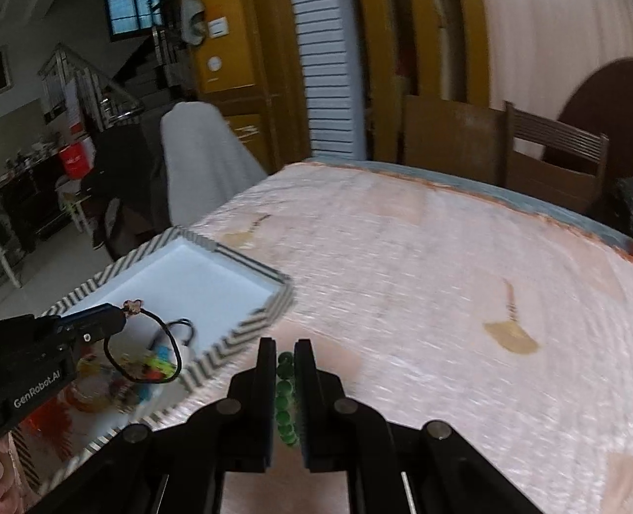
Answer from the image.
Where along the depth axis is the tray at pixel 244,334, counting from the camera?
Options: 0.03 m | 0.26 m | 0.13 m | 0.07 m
0.26 m

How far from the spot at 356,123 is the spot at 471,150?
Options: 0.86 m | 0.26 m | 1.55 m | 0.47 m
0.47 m

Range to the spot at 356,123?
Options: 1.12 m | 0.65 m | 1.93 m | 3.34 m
1.12 m

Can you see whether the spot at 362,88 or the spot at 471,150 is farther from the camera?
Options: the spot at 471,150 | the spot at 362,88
the spot at 362,88

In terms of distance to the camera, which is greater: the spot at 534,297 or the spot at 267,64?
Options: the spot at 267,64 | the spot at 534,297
the spot at 267,64

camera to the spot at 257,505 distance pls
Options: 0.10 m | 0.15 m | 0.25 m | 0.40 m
0.15 m

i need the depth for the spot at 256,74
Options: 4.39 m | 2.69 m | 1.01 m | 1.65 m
1.01 m

